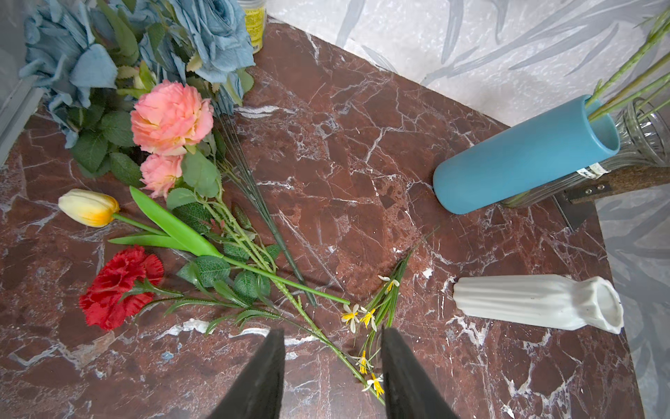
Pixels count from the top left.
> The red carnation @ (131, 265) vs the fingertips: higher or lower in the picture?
In the picture, the red carnation @ (131, 265) appears higher than the fingertips.
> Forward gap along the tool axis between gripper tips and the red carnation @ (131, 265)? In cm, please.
11.6 centimetres or so.
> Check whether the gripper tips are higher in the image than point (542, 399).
Yes.
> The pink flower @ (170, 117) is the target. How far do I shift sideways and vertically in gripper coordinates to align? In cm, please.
To line the gripper up with the pink flower @ (170, 117) in its own frame, it should move 14.3 centimetres to the left and 6.2 centimetres up.
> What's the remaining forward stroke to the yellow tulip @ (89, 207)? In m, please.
0.151 metres more.
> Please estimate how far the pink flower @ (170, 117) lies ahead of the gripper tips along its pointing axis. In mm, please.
Around 156 millimetres to go.
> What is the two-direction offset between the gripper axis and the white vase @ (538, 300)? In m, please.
The alignment correction needed for the white vase @ (538, 300) in gripper coordinates is 0.249 metres to the right and 0.133 metres down.
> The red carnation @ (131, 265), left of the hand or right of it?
Left, as far as I can tell.
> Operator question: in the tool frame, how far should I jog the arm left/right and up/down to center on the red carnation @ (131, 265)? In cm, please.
It's 19.4 centimetres to the left and 5.9 centimetres down in the gripper's frame.
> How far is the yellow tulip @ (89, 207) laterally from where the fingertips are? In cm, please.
My estimate is 24.8 centimetres to the left.
